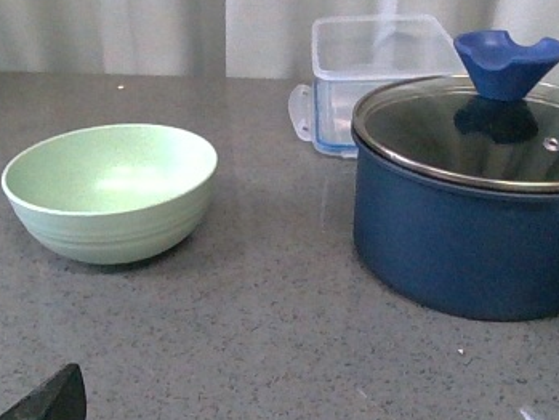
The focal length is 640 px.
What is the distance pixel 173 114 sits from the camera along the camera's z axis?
66.0 cm

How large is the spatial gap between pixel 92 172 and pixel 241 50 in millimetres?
341

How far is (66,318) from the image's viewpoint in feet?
1.197

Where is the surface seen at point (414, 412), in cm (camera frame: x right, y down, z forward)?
(6.4, 9.7, 30.0)

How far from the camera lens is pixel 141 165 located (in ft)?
1.562

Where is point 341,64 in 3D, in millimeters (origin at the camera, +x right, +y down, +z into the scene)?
(72, -167, 743)

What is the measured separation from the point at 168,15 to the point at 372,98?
0.411 metres

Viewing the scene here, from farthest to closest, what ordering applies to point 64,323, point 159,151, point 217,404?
point 159,151
point 64,323
point 217,404

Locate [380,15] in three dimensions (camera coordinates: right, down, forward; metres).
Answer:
(0.113, -0.218, 0.723)

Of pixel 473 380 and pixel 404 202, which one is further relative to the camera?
pixel 404 202

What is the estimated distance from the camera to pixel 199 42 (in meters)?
0.785

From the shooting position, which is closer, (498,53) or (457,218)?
(457,218)

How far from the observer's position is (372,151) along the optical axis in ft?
1.175

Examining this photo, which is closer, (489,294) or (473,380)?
(473,380)

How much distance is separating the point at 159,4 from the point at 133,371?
0.526 m

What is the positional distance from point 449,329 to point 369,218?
82 mm

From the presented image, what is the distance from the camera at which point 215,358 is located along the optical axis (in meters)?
0.335

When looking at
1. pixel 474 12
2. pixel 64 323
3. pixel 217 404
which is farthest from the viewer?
pixel 474 12

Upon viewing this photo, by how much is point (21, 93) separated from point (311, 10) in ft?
1.114

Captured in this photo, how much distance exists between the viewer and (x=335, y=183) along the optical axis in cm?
51.5

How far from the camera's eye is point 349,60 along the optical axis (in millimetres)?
742

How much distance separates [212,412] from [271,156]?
30.1cm

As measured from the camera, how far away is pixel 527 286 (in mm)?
344
